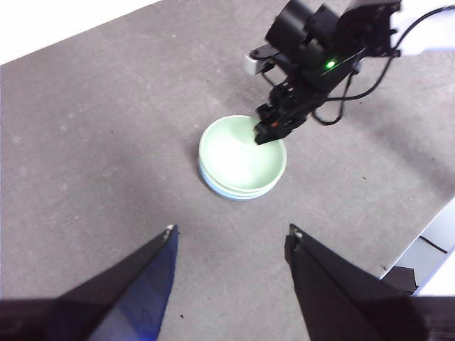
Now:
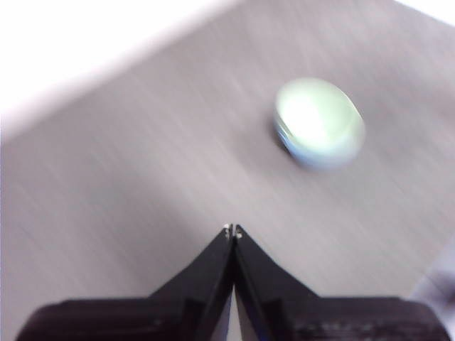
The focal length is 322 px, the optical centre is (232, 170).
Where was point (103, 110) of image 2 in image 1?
[67, 69]
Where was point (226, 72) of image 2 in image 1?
[204, 43]
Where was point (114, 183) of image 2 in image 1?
[74, 149]
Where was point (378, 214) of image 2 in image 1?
[342, 200]
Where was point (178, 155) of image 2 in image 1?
[146, 126]
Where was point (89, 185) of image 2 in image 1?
[46, 149]
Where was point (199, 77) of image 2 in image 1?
[174, 45]
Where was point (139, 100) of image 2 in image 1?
[108, 62]
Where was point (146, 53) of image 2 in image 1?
[119, 13]
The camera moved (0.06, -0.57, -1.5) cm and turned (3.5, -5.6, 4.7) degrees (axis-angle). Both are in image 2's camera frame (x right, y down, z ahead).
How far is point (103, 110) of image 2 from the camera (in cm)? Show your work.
In image 1: (67, 69)
Lens distortion: small
Corrected for the turn = (67, 69) rotated by (-3.5, 5.6, -4.7) degrees = (101, 106)
Parallax in y = 106 - 110 = -4 px, too small to triangulate
Depth ~ 73.6 cm
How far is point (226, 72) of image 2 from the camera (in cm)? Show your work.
In image 1: (204, 43)
Lens distortion: small
Corrected for the turn = (204, 43) rotated by (-3.5, 5.6, -4.7) degrees = (227, 67)
Parallax in y = 67 - 72 = -5 px, too small to triangulate
Depth ~ 79.1 cm
